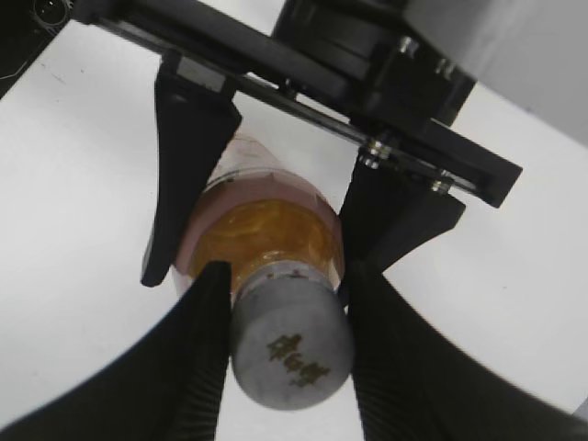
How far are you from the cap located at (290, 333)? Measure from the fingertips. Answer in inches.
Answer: 0.7 inches
